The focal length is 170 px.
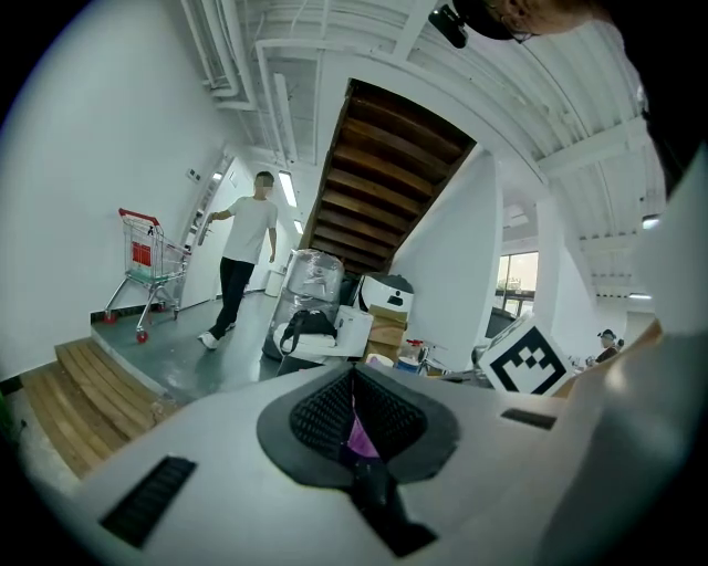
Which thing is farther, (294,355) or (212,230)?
(212,230)

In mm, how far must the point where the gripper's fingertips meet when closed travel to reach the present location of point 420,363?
577

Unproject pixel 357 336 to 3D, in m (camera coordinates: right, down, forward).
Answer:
(0.038, 0.405, 1.184)

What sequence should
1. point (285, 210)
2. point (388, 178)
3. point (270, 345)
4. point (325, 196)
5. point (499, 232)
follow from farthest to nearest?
1. point (285, 210)
2. point (325, 196)
3. point (388, 178)
4. point (270, 345)
5. point (499, 232)

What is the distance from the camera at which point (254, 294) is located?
3762 mm

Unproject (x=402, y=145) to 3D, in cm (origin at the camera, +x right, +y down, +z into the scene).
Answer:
(47.5, -131.3, 130.3)

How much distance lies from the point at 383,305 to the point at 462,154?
1.699 meters

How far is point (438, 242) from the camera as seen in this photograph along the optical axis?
5.426 ft

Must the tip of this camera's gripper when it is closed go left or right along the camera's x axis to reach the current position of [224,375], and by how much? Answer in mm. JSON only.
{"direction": "left", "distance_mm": 957}

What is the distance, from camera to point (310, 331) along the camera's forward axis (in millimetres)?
1091

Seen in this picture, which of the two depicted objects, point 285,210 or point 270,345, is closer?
point 270,345

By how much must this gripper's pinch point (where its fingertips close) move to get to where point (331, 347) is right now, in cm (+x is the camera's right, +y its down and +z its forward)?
(-15.7, 41.1, 100.2)

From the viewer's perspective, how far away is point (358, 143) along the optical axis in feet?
4.502

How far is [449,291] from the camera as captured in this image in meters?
1.316

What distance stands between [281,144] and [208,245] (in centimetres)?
159.3

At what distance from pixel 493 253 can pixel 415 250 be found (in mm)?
1178

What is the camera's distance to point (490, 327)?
44.20 inches

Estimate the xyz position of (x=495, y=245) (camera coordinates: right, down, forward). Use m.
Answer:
(1.025, -0.257, 0.971)

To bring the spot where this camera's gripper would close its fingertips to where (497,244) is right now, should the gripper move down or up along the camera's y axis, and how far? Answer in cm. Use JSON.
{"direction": "up", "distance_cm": 32.2}

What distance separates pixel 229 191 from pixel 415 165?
2.313 m

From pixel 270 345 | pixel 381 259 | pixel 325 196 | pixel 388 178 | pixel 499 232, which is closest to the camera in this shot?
pixel 499 232

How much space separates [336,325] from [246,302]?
2.495 m

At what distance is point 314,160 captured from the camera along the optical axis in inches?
76.39

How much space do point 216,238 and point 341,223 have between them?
1752mm

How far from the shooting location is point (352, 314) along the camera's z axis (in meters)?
1.209

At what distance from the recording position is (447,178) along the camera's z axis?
4.723ft
